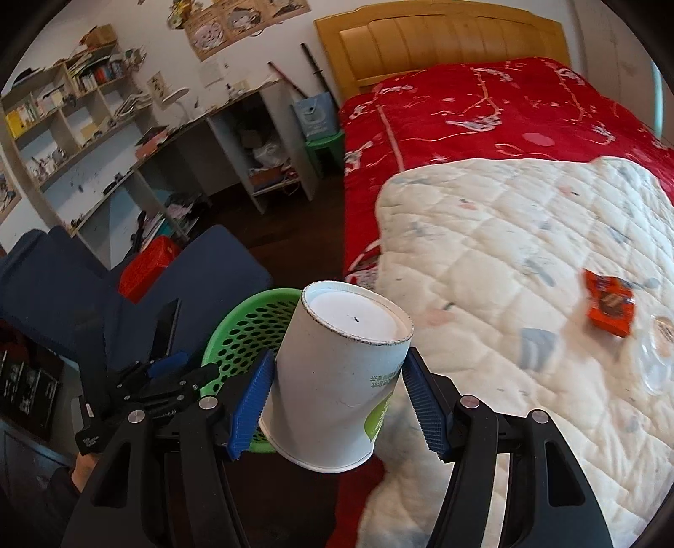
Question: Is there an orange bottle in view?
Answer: no

Question: Find the paper cup. Give the pixel, then the depth in inches.
Answer: 337,379, 3.8 in

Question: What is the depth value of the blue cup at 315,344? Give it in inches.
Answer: blue cup not visible

